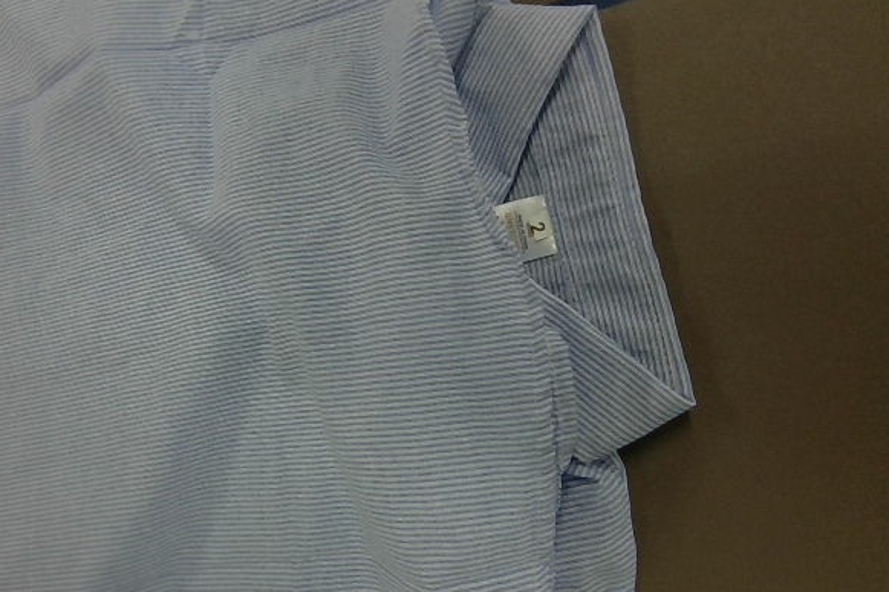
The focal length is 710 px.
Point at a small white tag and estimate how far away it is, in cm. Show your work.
Location: (527, 221)
Opposite edges: (519, 201), (533, 259)
Span in the image = √((533 − 519)² + (259 − 201)²) = 60 px
True span ≈ 2.5 cm
Distance = focal length × true span / span in the image = 710 × 2.5 / 60 = 29.6 cm
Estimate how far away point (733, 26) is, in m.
0.28
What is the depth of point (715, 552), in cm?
27.3
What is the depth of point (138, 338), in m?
0.35
